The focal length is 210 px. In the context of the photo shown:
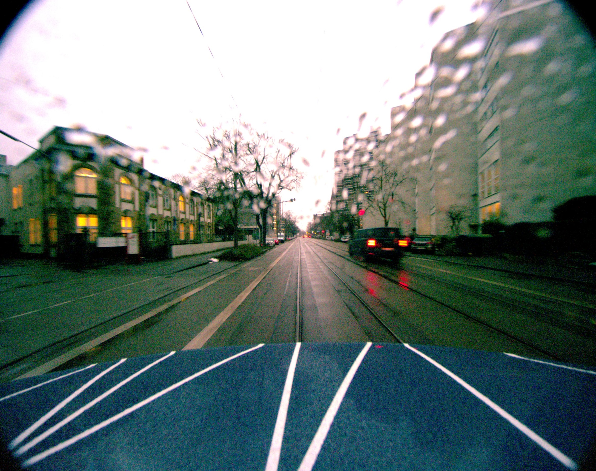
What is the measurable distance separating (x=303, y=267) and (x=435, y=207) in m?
24.2

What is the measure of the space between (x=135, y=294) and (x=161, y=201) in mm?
19656

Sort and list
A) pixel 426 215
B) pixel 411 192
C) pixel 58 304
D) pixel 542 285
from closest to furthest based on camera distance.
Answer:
1. pixel 58 304
2. pixel 542 285
3. pixel 426 215
4. pixel 411 192

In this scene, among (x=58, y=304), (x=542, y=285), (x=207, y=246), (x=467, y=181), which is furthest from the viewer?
(x=467, y=181)

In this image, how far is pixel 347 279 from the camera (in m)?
7.92

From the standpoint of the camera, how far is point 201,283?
323 inches

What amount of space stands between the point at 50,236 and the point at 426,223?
135 feet

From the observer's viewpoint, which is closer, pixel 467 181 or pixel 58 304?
pixel 58 304

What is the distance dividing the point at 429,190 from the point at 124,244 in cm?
3612

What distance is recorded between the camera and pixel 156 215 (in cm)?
2186

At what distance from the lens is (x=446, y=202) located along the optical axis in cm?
2550

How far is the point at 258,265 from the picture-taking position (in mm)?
12941

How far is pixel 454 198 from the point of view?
25.1 m

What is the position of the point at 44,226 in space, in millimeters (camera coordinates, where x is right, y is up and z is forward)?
(-20361, 887, 16763)

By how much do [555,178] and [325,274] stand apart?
21251 millimetres

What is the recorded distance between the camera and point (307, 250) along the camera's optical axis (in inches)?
958

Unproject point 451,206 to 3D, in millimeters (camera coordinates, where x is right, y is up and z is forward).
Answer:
(18380, 3837, 25317)

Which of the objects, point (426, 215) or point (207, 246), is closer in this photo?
point (207, 246)

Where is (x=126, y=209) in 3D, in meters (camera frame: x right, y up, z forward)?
(-14.96, 2.43, 18.12)

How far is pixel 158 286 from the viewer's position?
25.1 feet

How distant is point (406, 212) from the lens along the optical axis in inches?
1534

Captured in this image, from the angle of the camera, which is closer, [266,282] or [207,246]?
[266,282]

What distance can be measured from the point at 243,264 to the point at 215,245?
9252 mm
